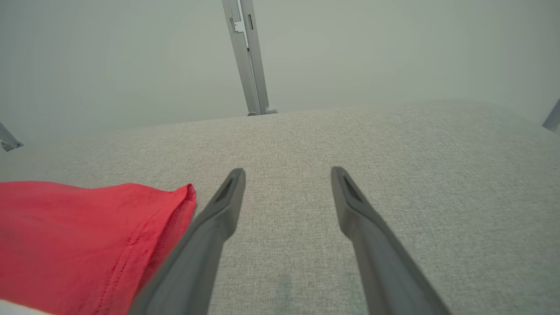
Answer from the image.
Prompt: Taking depth into account, what's the distance between the surface at (309, 218) and the surface at (204, 220)?
Response: 13.4 cm

Prompt: What's the 3D distance the surface at (165, 70) to the surface at (345, 202)?
Response: 71.6 cm

Prompt: Depth of the surface at (523, 218) from the viewer?
Response: 17.3 cm

Prompt: hey which is further back, the surface at (446, 58) or the surface at (204, 220)
Response: the surface at (446, 58)

Prompt: Depth-wise, the surface at (345, 202) or the surface at (165, 70): which comes first?
Response: the surface at (345, 202)

Prompt: What is the distance between the camera and the surface at (309, 218)?
Response: 19.6 cm

Prompt: What's the camera depth reading for the surface at (91, 151)?
Response: 35.5 cm

